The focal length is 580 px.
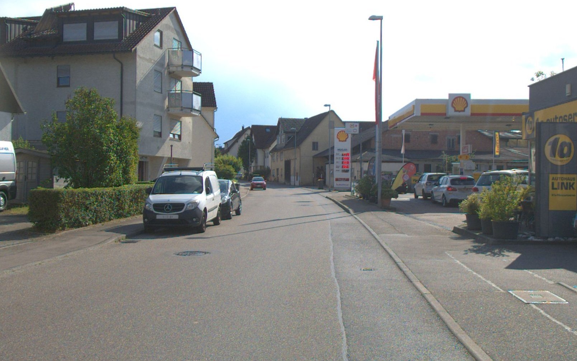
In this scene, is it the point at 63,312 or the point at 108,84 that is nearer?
the point at 63,312

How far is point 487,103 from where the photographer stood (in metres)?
32.1

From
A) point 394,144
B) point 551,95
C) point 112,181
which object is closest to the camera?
point 551,95

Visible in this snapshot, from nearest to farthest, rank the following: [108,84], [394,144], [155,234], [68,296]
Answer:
[68,296] < [155,234] < [108,84] < [394,144]

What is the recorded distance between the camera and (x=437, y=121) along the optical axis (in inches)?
1416

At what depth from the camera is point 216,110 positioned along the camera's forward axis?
54589 millimetres

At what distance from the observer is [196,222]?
1643 cm

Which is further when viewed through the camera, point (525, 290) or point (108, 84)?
point (108, 84)

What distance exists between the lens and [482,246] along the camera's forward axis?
12818 mm

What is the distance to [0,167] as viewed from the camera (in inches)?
812

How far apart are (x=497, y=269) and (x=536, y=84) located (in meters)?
11.2

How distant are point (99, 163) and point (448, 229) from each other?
39.8ft

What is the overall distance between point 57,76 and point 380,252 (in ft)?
99.3

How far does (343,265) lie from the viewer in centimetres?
1066

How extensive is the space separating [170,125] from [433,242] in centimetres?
2904

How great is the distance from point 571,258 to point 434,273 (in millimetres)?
3287

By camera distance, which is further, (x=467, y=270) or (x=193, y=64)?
(x=193, y=64)

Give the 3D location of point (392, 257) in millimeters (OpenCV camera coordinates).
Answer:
(2066, 1445, 11561)

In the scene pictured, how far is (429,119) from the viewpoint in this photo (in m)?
34.8

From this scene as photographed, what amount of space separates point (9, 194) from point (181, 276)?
1485cm

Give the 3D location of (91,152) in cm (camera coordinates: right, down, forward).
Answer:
(-687, -93, 2009)

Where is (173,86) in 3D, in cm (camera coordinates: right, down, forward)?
(-806, -628, 4041)

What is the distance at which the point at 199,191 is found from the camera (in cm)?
1841
